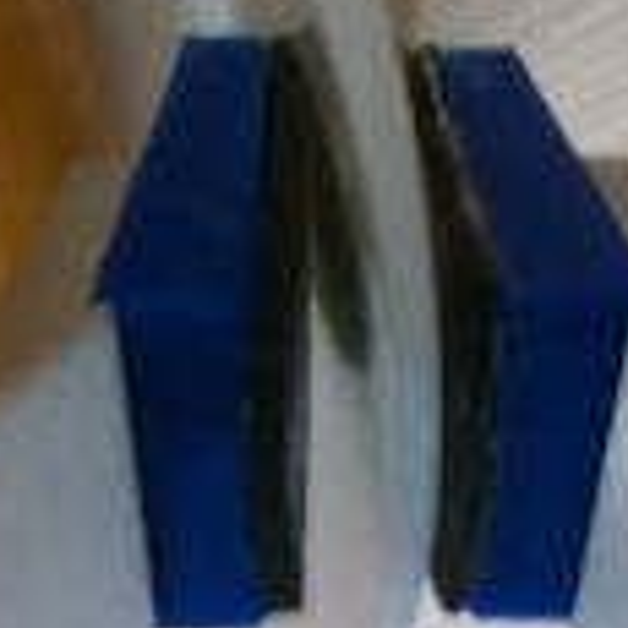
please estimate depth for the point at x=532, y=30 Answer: 9.0 cm
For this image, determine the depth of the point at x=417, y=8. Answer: 8.8 cm
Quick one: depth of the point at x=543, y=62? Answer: 9.3 cm
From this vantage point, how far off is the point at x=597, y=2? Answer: 8.9 cm
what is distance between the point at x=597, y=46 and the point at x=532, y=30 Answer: 1.0 cm
